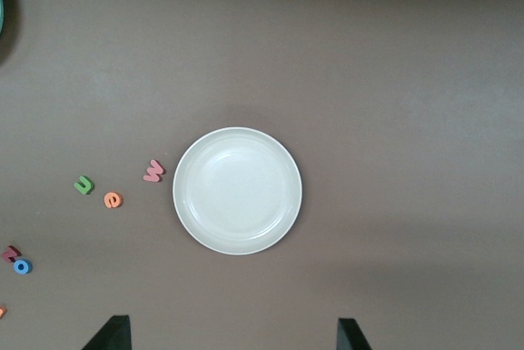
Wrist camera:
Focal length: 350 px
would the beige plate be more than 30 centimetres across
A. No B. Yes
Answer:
A
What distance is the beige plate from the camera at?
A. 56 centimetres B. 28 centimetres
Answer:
A
